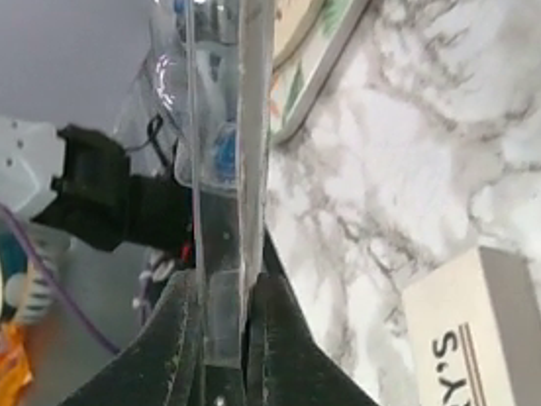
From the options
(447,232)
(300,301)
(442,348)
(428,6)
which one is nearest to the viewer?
(442,348)

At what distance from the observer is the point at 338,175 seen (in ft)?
1.772

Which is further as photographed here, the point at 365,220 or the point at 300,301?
the point at 300,301

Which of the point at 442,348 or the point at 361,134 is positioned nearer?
the point at 442,348

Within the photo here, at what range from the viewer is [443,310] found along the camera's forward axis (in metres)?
0.380

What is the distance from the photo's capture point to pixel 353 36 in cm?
56.2

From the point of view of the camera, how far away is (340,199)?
0.532 metres

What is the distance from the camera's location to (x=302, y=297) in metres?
0.542

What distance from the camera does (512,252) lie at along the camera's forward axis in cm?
39.4

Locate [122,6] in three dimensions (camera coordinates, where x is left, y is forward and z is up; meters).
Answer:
(0.169, 0.876, 0.224)

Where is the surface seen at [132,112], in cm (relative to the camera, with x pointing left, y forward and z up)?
(16.7, 93.0, 10.9)

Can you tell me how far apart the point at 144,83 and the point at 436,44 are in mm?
507

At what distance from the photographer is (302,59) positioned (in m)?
0.605

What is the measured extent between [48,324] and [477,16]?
0.759 metres

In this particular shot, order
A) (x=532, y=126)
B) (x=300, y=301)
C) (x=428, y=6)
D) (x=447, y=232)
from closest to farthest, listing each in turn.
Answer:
1. (x=532, y=126)
2. (x=447, y=232)
3. (x=428, y=6)
4. (x=300, y=301)

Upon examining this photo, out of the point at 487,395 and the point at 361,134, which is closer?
the point at 487,395

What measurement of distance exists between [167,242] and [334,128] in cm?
21.2

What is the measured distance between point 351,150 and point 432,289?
16.5 cm

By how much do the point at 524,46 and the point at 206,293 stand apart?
0.348 meters

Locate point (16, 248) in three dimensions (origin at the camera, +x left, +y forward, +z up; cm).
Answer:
(31.6, 95.9, -5.6)

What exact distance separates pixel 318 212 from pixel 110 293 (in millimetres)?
385

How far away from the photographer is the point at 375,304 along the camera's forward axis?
0.477 m

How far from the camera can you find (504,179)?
1.344ft
